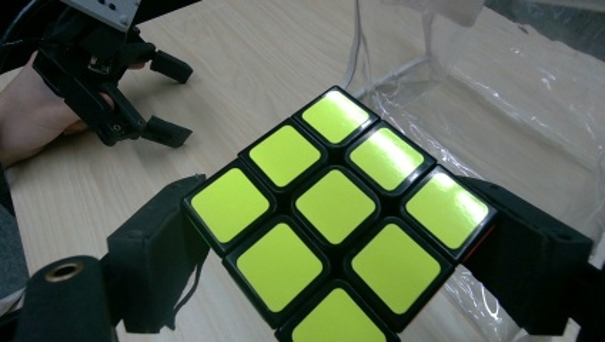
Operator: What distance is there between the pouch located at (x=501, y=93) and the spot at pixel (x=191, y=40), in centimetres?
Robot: 38.1 centimetres.
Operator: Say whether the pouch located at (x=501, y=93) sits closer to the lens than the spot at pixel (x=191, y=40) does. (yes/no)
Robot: Yes.
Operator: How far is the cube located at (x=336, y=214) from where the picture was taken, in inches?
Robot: 2.8 inches.
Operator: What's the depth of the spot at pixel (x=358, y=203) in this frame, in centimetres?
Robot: 7.2 centimetres.
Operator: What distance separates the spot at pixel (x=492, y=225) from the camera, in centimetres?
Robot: 7.4 centimetres.
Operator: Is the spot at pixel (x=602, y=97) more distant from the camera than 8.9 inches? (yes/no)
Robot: Yes.
